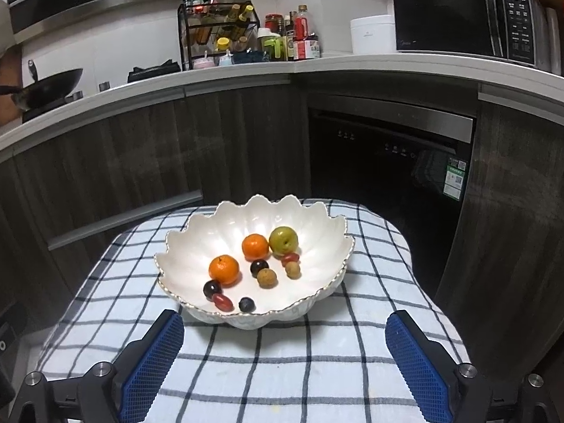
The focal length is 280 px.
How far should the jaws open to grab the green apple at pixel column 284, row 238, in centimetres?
4.5 cm wide.
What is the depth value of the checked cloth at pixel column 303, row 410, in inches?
Roughly 9.0 in from the viewpoint.
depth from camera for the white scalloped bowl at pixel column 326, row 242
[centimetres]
I'd say 42.7 cm.
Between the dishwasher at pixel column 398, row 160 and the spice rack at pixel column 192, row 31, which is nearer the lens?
The dishwasher is in front.
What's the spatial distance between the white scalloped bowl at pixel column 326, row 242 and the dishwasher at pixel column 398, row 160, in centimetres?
Roughly 33.7 cm.
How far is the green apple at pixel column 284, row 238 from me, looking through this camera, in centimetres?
42.2 cm.
